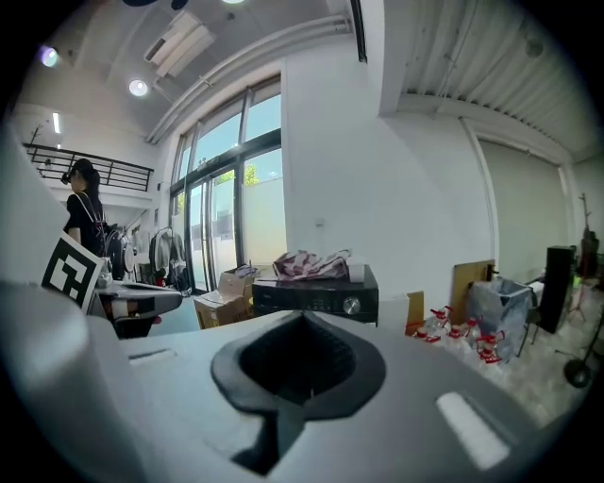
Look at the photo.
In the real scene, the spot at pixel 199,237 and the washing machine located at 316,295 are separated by 9.3 ft, point to point.
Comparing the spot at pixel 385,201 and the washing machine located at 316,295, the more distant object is the spot at pixel 385,201.
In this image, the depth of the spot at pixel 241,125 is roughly 6.8 ft.
